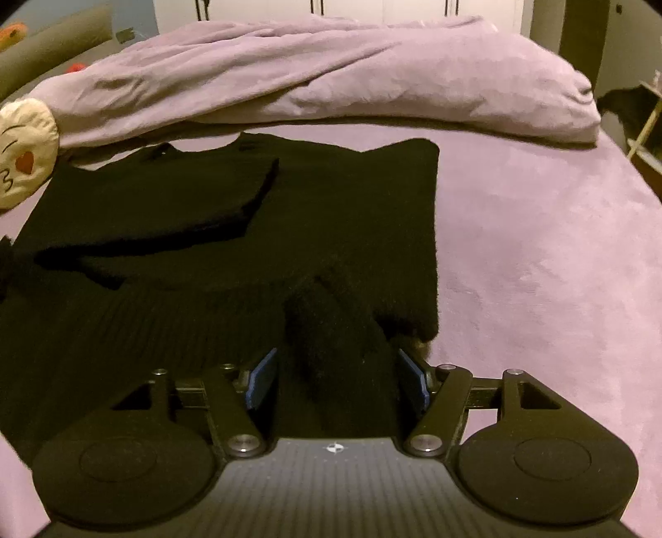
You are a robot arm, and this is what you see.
1. I'd like the distance from the camera to the surface at (564, 121). A rough figure will do.
32 cm
2. I'd like the distance from the camera to the surface at (492, 350). A rough figure will do.
18 cm
3. I'd like the distance from the camera to the surface at (217, 357). A rough figure will do.
15 cm
4. I'd like the distance from the camera to the surface at (94, 270). A rough figure will do.
22 cm
5. I'd like the distance from the camera to the surface at (521, 104). A rough figure will do.
33 cm
